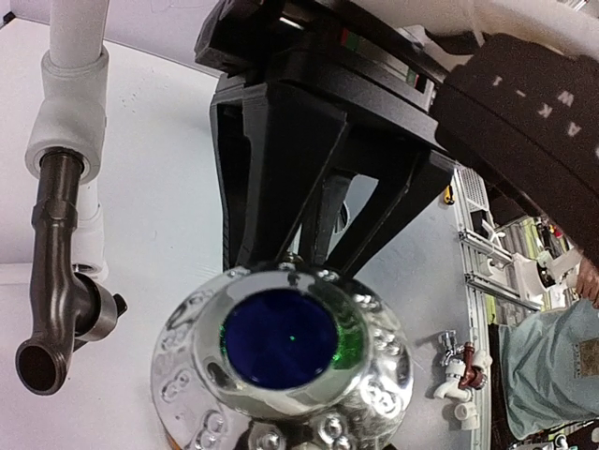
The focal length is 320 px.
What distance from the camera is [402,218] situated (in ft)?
0.361

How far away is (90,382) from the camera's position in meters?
0.299

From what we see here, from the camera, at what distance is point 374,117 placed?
0.264 ft

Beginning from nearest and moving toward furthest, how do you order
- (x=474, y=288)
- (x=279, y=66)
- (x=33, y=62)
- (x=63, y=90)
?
1. (x=279, y=66)
2. (x=63, y=90)
3. (x=33, y=62)
4. (x=474, y=288)

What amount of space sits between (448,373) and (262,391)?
596 mm

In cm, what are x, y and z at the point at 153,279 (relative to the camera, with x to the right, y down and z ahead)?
(-18.3, 8.1, 39.5)

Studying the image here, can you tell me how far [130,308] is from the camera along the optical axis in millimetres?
364

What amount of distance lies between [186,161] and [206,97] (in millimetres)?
165

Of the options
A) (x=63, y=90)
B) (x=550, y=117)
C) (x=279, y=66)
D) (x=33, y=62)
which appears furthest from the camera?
(x=33, y=62)

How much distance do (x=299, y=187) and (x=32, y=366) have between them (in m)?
0.104

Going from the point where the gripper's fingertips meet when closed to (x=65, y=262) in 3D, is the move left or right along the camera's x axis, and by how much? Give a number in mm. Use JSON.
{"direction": "left", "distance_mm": 88}

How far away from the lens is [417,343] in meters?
0.538

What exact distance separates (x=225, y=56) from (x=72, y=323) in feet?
0.357

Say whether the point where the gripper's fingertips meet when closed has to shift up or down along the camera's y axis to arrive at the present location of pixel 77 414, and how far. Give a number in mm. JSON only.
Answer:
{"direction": "down", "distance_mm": 182}

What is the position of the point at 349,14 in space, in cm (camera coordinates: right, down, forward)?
(1.4, -5.1, 6.7)

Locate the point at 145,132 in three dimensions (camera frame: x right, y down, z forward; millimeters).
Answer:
(-247, -146, 488)

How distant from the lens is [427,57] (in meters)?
0.076

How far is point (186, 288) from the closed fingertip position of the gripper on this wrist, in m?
0.350

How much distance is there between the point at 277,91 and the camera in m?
0.069

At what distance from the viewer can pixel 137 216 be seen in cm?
42.2

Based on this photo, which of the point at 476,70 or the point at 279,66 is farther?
the point at 279,66

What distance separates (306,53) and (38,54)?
0.704 metres

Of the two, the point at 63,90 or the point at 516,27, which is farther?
the point at 63,90

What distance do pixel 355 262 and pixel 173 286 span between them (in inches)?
13.68

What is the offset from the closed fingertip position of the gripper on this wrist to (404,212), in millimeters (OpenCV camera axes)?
(40, -54, 15)

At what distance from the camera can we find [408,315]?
55.7cm
